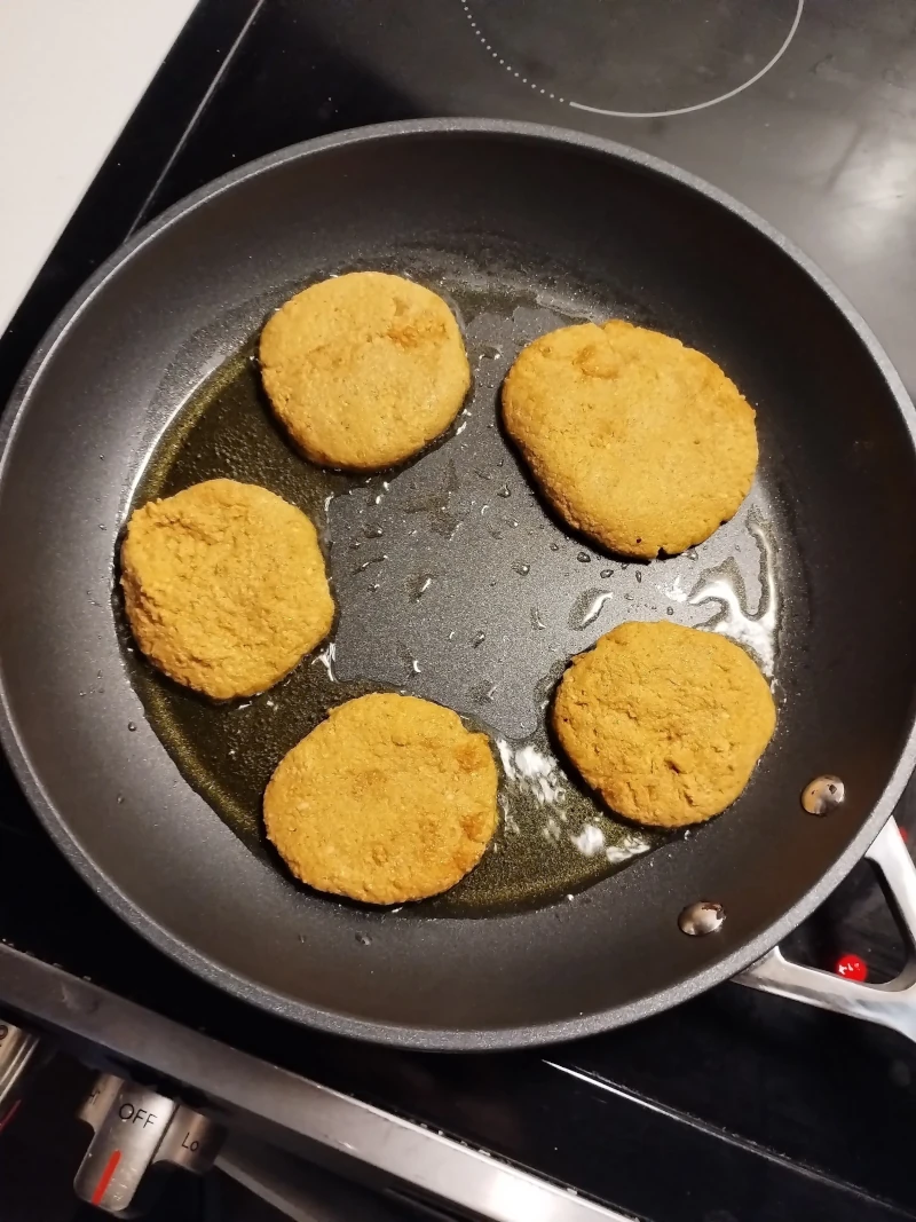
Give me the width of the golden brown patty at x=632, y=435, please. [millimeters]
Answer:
about 93 millimeters
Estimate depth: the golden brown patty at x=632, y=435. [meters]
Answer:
about 0.409 meters
